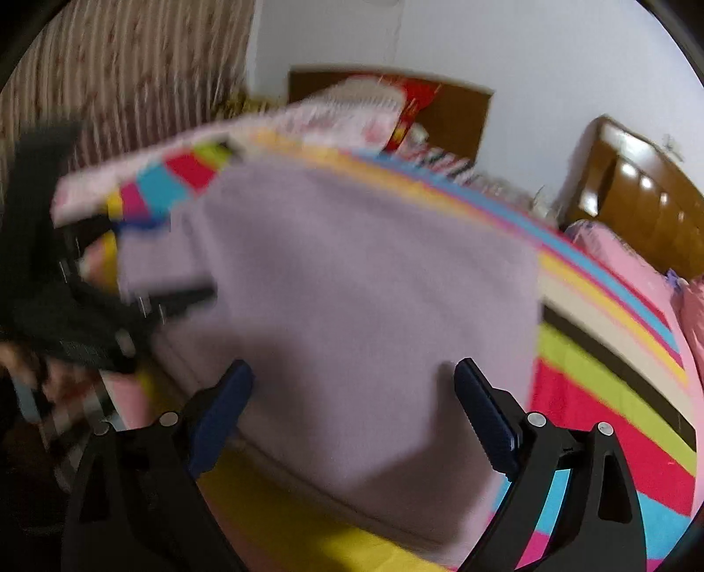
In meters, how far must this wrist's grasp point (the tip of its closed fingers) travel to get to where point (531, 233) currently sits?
0.385

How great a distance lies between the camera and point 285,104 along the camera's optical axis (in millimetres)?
1728

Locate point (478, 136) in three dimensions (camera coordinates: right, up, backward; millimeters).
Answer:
(686, 860, -1211)

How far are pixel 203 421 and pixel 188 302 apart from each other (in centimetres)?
9.1

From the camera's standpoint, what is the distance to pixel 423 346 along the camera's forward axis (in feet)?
0.474

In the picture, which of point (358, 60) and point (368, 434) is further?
point (358, 60)

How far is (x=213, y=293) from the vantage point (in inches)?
5.74

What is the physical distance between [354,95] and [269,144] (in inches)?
35.69

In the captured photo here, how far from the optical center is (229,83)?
1.531m

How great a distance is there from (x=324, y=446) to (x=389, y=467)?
0.031 meters

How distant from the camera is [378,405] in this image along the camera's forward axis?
0.121 metres

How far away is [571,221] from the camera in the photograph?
3.296 ft

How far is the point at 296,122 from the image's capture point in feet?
3.963

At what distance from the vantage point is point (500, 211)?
414 mm

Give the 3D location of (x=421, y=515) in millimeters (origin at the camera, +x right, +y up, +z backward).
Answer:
(30, -98, -87)

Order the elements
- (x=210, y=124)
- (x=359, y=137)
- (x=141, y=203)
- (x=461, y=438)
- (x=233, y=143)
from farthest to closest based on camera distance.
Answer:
(x=210, y=124) → (x=359, y=137) → (x=233, y=143) → (x=141, y=203) → (x=461, y=438)

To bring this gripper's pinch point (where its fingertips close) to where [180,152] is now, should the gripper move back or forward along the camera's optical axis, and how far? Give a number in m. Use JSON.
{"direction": "forward", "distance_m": 0.332}

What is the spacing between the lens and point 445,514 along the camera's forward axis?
0.086m

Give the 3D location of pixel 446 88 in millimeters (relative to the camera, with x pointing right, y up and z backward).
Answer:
(509, 1126, -1128)

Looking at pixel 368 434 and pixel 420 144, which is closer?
pixel 368 434

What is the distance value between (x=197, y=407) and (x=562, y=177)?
1.672 m

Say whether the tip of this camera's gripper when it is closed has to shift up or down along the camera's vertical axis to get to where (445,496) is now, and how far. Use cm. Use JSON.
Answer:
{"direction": "down", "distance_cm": 5.6}

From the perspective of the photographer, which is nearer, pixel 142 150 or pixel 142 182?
pixel 142 182

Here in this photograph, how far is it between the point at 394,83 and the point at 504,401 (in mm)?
1543

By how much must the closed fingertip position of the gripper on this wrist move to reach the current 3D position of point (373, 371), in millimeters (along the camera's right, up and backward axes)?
(8, -4, -3)

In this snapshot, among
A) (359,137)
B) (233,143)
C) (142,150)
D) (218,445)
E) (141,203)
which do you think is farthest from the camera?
(142,150)

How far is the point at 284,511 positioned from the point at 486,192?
4.260 ft
